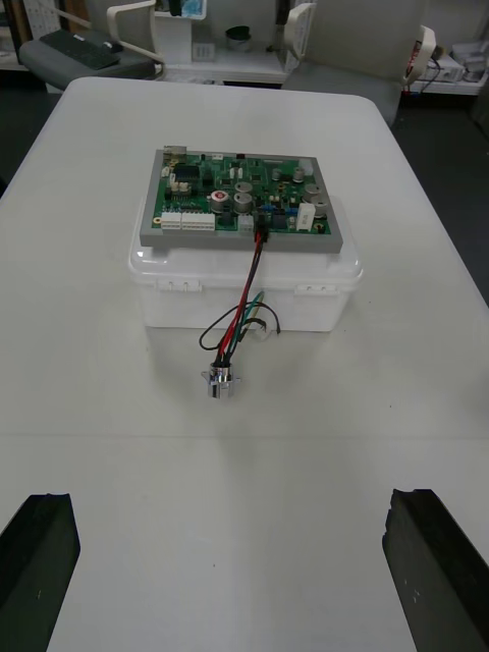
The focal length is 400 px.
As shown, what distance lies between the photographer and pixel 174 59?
2228 mm

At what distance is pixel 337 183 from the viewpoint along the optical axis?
2.424 ft

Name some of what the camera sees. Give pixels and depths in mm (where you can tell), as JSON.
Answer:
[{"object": "wires", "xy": [241, 307]}, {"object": "plug", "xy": [257, 236], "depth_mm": 370}, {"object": "socket", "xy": [219, 383], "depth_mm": 372}]

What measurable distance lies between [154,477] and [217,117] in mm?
781

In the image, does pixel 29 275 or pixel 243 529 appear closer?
pixel 243 529

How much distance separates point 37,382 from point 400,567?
0.419 m

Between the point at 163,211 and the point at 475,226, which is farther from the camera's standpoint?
the point at 475,226

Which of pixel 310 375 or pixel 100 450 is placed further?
pixel 310 375

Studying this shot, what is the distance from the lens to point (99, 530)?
343 mm

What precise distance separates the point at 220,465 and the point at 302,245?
0.227 m

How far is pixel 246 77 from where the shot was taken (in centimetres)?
235.1

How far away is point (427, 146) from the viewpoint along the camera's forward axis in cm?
246.4

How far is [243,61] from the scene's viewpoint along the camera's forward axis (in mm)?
2426

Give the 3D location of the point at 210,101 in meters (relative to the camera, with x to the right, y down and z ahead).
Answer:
(-0.072, -0.522, 0.927)

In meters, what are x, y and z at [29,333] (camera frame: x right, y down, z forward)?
(-0.250, 0.011, 0.469)

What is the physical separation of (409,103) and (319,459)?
315.5cm

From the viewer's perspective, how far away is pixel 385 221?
0.674 m

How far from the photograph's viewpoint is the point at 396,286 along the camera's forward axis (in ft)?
1.880
